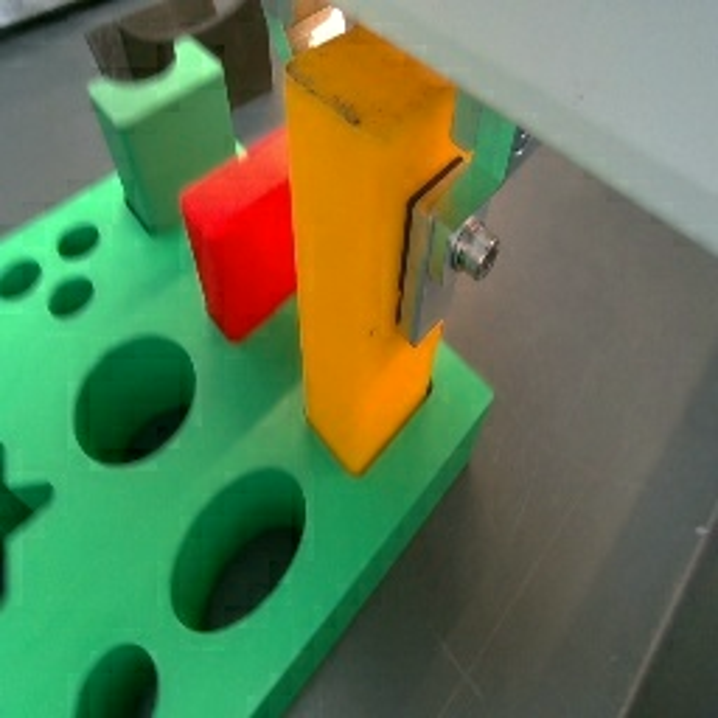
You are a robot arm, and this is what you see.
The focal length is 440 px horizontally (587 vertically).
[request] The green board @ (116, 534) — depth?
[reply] Roughly 16.4 cm from the viewpoint.
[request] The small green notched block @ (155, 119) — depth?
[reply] Roughly 21.0 cm from the viewpoint.
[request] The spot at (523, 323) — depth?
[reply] Roughly 27.9 cm from the viewpoint.
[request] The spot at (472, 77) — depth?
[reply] Roughly 6.9 cm from the viewpoint.
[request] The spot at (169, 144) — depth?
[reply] Roughly 22.1 cm from the viewpoint.
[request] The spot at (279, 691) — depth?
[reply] Roughly 15.1 cm from the viewpoint.
